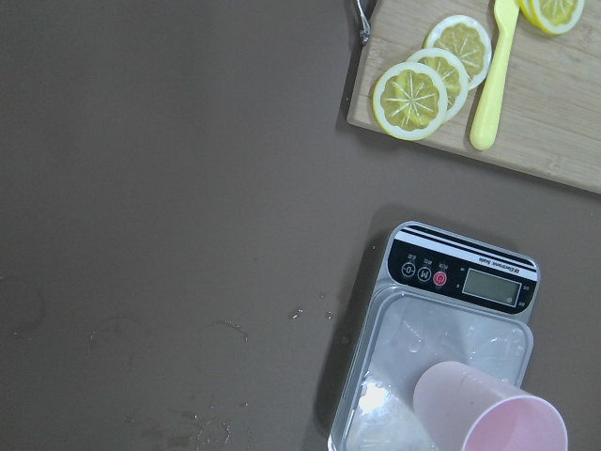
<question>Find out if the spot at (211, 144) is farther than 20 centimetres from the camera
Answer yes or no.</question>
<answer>yes</answer>
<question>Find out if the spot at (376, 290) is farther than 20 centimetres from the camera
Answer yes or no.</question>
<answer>yes</answer>
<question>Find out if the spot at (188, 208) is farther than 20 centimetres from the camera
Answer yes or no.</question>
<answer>yes</answer>
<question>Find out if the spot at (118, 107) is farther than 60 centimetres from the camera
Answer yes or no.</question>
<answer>no</answer>
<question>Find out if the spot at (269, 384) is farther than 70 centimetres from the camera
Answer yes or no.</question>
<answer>no</answer>
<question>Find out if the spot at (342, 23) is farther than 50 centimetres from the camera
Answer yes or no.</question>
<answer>no</answer>
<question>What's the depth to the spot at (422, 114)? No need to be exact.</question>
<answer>Maybe 33 centimetres.</answer>
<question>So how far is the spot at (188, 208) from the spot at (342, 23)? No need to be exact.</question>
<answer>That's roughly 18 centimetres.</answer>
